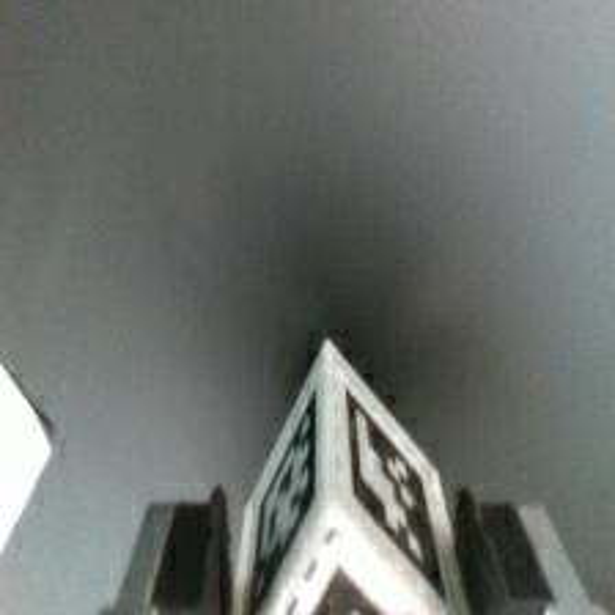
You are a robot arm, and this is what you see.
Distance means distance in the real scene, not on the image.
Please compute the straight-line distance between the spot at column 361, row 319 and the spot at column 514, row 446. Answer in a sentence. The 3D distance between the spot at column 361, row 319 and the spot at column 514, row 446 comes to 4.2 cm.
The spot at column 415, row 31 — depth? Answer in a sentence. From the viewpoint of this photo, the spot at column 415, row 31 is 8.5 cm away.
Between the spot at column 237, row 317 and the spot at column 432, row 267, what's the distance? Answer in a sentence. Taking depth into account, the spot at column 237, row 317 and the spot at column 432, row 267 are 4.4 cm apart.
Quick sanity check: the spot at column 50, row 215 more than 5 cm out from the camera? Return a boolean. True
